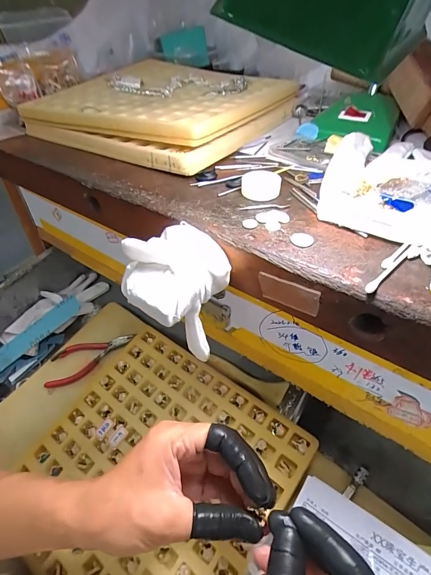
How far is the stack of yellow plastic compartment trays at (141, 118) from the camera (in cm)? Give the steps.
Endpoints: (20, 104), (256, 139)
Physical span ≈ 30.2 cm
Span in the image = √((256 − 20)² + (139 − 104)²) = 239 px
Focal length ≈ 320 px
Depth = focal length × physical span ÷ span in the image = 320 × 30.2 ÷ 239 = 40.4 cm
